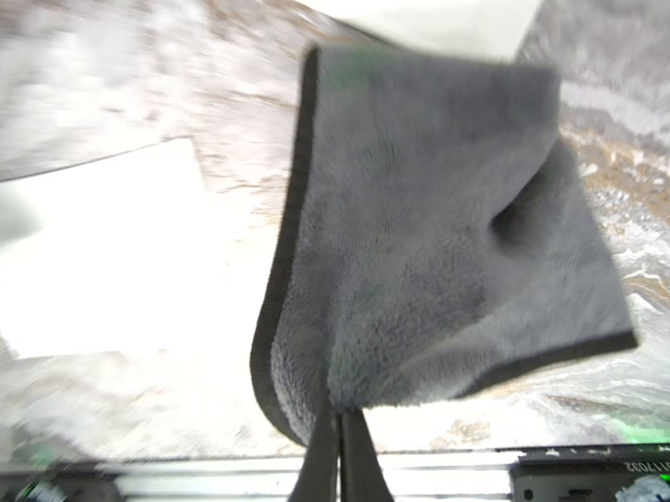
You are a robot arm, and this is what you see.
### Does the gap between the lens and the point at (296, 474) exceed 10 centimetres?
yep

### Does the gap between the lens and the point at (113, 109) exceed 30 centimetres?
nope

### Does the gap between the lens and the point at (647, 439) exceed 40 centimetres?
nope

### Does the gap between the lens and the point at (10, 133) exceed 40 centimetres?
nope

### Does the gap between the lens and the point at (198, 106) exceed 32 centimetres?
nope

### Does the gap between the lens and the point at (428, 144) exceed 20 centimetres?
nope

